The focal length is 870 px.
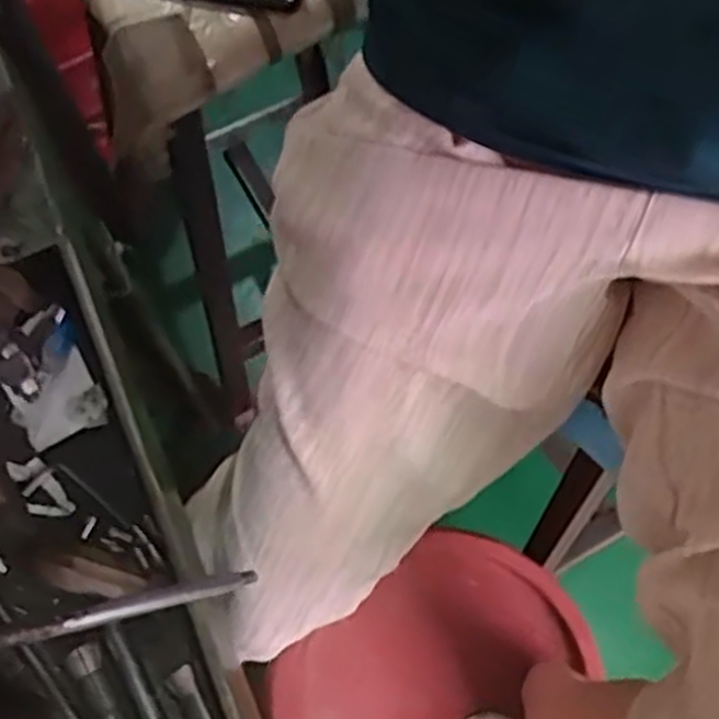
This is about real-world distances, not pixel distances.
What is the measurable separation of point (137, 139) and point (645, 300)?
15.51 inches

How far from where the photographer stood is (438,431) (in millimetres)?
500

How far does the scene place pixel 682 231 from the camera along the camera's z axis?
403 millimetres

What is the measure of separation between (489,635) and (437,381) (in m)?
0.382

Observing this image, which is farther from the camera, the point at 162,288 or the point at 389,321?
the point at 162,288

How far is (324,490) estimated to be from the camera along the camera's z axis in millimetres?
500

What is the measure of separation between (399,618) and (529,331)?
0.385 metres

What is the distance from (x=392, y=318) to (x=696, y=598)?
8.02 inches

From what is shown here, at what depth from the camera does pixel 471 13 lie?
351mm

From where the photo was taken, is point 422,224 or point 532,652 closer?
point 422,224

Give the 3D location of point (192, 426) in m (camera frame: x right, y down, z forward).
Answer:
(-0.228, 0.093, 1.180)

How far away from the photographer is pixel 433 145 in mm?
440

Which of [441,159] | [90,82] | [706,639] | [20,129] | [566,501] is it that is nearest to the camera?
[706,639]

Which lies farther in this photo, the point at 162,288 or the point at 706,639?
the point at 162,288

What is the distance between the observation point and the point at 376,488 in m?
0.511

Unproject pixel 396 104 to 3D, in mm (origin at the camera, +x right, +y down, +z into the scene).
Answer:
(18, -126, 453)

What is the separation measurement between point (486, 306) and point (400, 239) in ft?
0.183

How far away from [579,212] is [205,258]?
22.46 inches

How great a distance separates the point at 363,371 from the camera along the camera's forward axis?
1.550 feet

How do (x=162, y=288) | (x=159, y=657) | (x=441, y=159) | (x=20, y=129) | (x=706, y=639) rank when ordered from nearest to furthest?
1. (x=706, y=639)
2. (x=441, y=159)
3. (x=159, y=657)
4. (x=20, y=129)
5. (x=162, y=288)

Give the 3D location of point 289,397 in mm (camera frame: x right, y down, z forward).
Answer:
(-40, 22, 494)

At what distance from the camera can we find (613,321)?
1.584 feet

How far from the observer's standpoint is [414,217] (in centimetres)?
44.5
